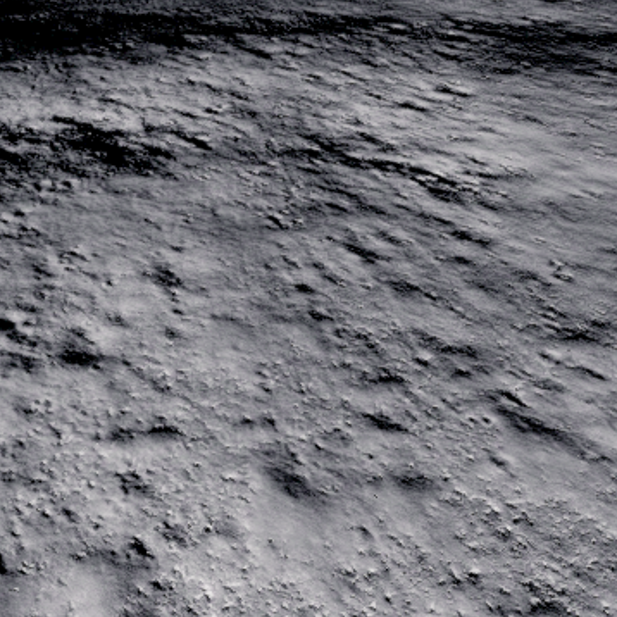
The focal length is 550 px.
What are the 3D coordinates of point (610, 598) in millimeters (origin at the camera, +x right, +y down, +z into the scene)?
(3736, 3543, 7548)

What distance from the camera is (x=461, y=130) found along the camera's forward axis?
2118cm

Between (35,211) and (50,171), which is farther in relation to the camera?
(50,171)

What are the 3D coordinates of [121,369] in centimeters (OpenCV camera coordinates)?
(-357, 111, 1051)

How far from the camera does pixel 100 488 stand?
332 inches

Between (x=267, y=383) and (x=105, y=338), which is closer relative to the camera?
(x=267, y=383)

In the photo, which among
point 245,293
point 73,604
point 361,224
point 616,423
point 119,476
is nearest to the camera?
point 73,604

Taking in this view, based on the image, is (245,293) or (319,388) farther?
(245,293)

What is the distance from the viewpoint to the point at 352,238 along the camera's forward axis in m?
14.6

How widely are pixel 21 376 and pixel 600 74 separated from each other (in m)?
29.2

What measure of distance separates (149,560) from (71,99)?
78.0 ft

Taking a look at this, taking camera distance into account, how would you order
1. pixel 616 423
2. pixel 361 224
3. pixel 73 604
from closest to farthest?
pixel 73 604
pixel 616 423
pixel 361 224

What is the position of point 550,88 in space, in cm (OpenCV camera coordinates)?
(1139, -1047, 2563)

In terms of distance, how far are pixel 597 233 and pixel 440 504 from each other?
10089 millimetres

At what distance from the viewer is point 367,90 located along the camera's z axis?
81.6 ft

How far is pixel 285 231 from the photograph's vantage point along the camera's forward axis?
48.7 ft

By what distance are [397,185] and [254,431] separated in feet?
34.3

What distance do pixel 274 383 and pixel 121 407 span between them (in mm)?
2738

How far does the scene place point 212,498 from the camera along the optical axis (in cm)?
839

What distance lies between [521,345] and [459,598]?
214 inches

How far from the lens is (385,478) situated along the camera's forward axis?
28.9ft

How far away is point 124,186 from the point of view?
56.3ft

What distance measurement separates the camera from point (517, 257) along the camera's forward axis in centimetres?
1401
